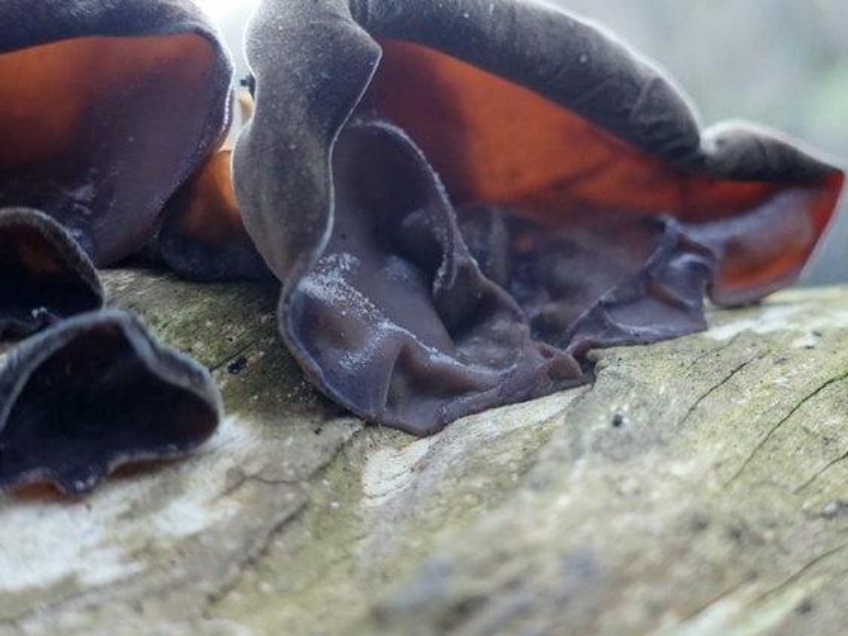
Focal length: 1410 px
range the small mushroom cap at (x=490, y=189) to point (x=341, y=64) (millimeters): 28
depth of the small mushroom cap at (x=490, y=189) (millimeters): 133
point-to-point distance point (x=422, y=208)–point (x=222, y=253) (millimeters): 18
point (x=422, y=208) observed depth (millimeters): 124
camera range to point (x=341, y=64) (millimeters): 108
